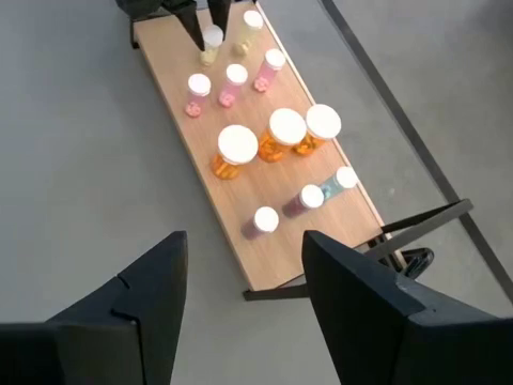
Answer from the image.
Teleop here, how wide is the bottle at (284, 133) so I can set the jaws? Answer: About 3.7 centimetres across.
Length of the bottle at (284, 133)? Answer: Approximately 7.1 centimetres.
